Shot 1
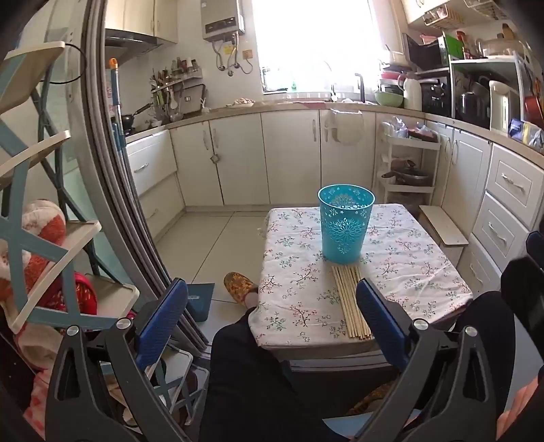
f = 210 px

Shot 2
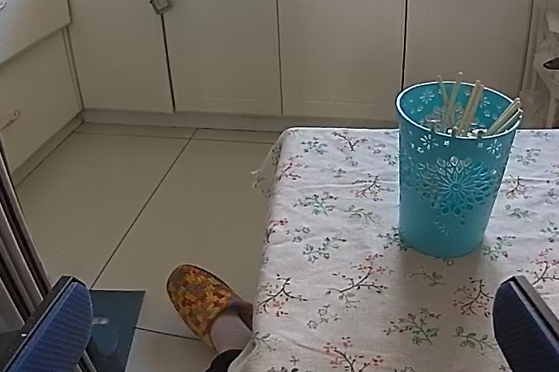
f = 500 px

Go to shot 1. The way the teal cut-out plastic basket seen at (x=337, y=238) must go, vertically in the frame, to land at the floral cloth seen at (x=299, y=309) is down.
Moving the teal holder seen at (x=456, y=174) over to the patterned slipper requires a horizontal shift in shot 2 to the left.
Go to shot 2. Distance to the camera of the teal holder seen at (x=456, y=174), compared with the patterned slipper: closer.
